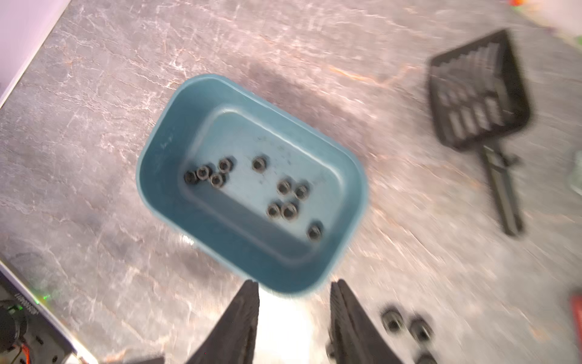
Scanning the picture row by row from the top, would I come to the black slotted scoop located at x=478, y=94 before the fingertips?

yes

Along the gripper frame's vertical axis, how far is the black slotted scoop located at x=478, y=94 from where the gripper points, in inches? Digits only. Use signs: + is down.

-2.5

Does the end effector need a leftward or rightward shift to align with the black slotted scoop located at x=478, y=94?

right

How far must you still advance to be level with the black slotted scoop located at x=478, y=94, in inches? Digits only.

7.4

